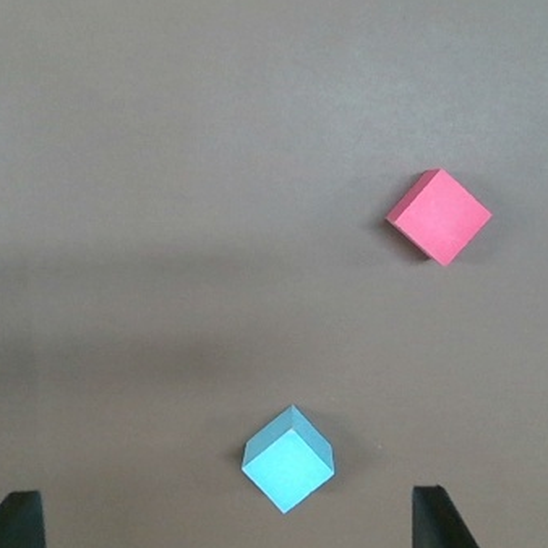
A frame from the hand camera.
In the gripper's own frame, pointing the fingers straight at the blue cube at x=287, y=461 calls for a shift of 2.9 cm right and 15.9 cm down.
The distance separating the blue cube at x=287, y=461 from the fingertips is 41.5 cm.
